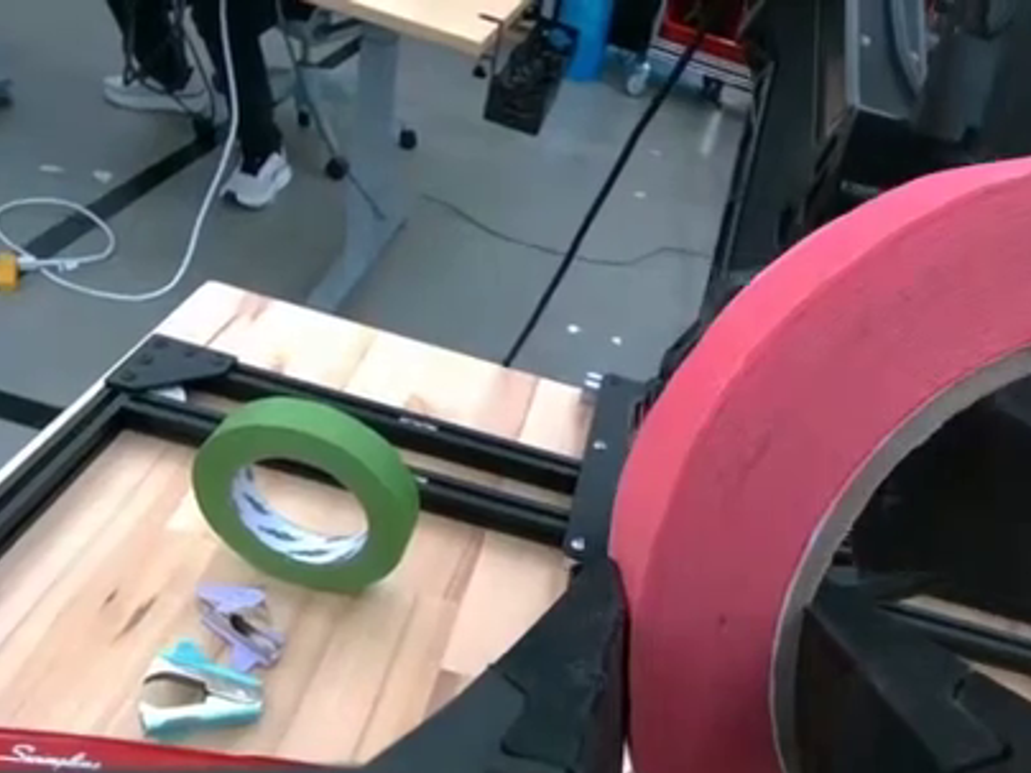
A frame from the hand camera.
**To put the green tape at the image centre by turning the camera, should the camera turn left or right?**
left

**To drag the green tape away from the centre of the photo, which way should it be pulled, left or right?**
left

